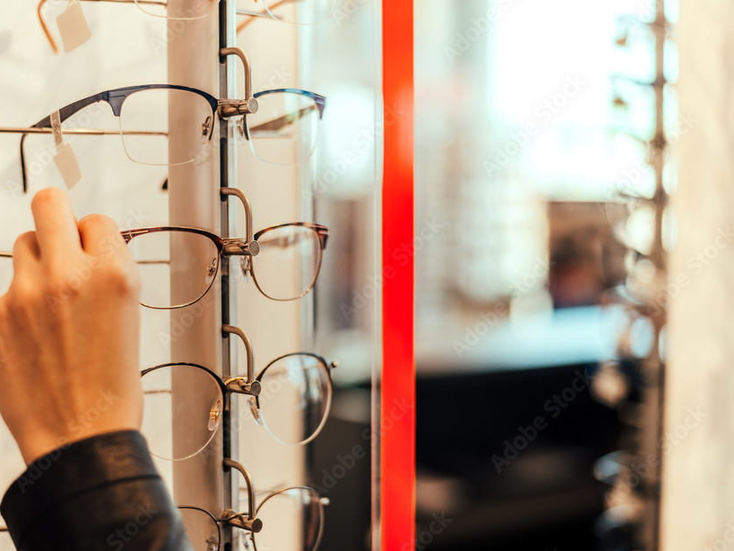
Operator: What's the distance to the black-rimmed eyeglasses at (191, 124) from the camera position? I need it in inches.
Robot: 18.5 in
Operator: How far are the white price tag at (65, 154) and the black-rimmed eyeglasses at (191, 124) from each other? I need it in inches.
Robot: 2.5 in
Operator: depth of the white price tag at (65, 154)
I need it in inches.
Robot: 18.3 in
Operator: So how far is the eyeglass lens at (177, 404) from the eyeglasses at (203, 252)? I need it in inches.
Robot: 3.1 in
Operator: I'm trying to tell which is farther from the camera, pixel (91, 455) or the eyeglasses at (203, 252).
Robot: the eyeglasses at (203, 252)
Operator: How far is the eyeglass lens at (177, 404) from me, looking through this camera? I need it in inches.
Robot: 19.0 in
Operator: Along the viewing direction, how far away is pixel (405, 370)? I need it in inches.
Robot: 21.1 in
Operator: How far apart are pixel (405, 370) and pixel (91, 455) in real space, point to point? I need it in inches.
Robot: 9.0 in
